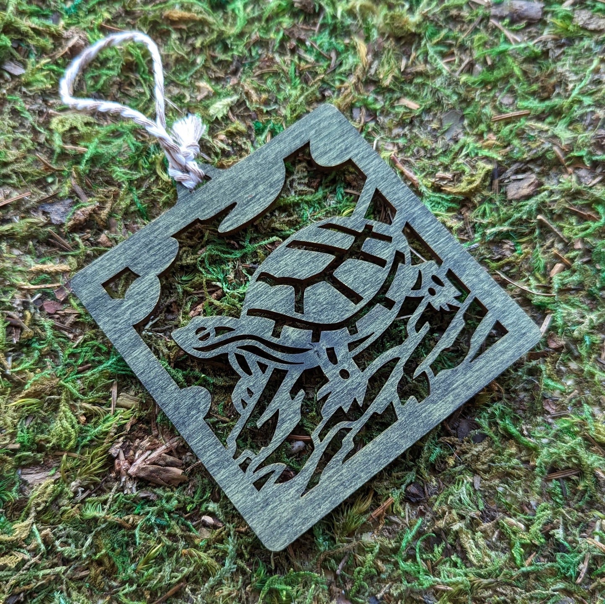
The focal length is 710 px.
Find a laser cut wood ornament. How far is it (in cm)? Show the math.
Position in the image: (315, 326)
Opposite edges: (118, 347), (518, 308)
Apparent size = sqrt((518 - 118)**2 + (347 - 308)**2) = 402 px
Actual size ~ 8.5 cm
Depth = focal length * actual size / apparent size = 710 * 8.5 / 402 = 15.0 cm
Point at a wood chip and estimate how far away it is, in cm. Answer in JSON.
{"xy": [511, 115], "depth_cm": 17.2}
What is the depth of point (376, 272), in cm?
15.4
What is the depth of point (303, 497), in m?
0.142
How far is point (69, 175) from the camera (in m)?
0.165
